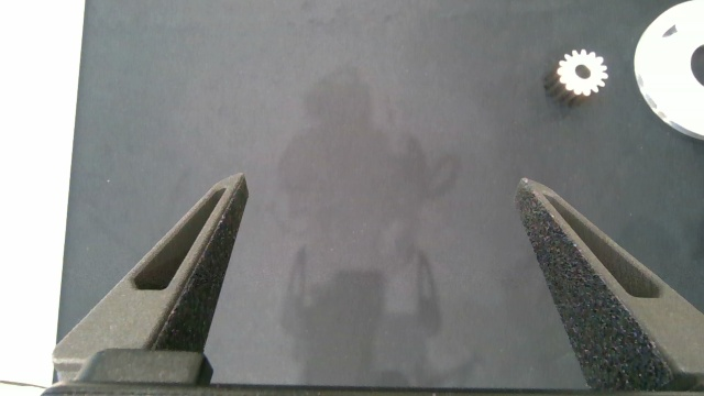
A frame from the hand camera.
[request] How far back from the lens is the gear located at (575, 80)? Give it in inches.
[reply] Roughly 12.0 inches
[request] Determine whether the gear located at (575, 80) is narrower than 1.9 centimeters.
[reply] No
